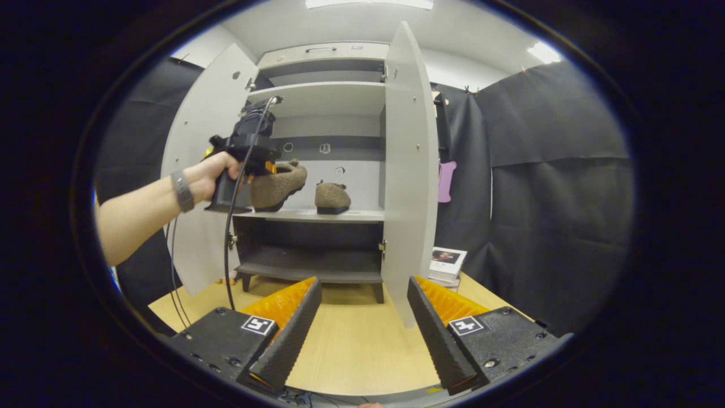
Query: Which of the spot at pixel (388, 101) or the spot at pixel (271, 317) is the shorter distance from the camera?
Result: the spot at pixel (271, 317)
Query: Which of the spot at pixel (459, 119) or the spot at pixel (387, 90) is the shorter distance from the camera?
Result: the spot at pixel (387, 90)
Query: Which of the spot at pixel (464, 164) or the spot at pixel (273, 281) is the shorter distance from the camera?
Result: the spot at pixel (273, 281)
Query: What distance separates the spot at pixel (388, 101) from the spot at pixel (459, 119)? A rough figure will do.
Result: 0.92 m
